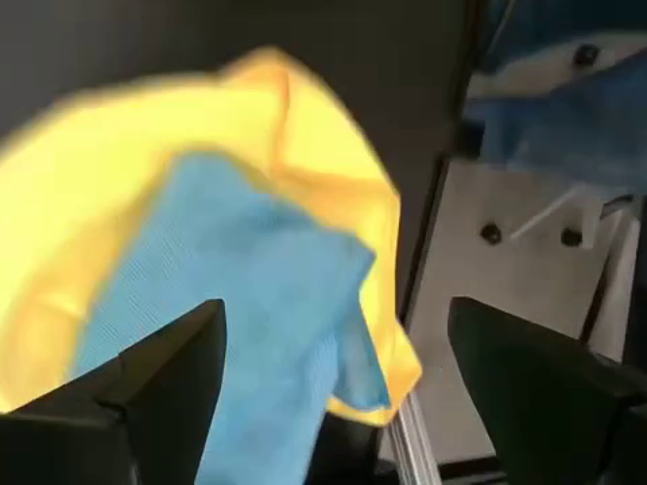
[request] How far does the teal towel near 251,297 sit from the yellow towel near 62,270? Round it.
[reply] ~9 centimeters
[request] Between the spot at 627,377 and the teal towel near 251,297, what's closest to the camera?
[reply] the spot at 627,377
[request] Looking at this photo, what's the depth of the yellow towel near 62,270? Round it.
[reply] ~20 centimeters
